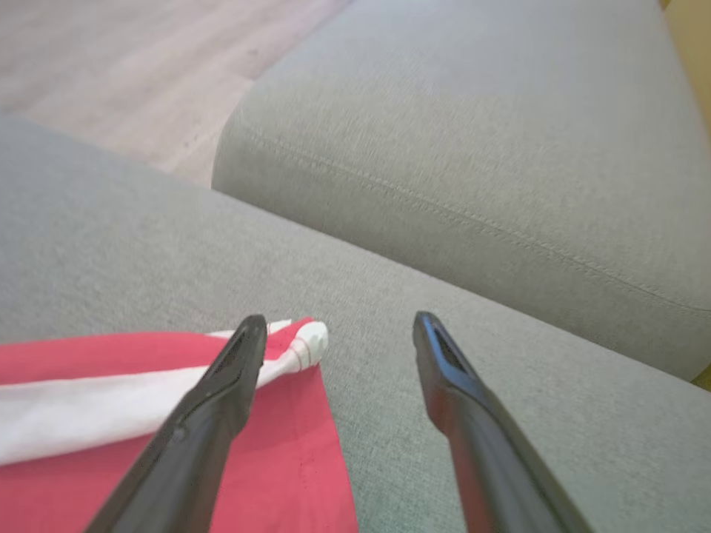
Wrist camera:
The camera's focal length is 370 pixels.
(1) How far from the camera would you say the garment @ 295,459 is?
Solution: Roughly 14.3 cm
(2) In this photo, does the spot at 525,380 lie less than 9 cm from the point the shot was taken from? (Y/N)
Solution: N
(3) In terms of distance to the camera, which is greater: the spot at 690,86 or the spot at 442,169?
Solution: The spot at 690,86
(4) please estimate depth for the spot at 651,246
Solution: Roughly 33.7 cm
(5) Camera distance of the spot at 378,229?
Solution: Roughly 35.5 cm
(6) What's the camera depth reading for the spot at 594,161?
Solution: Roughly 37.5 cm
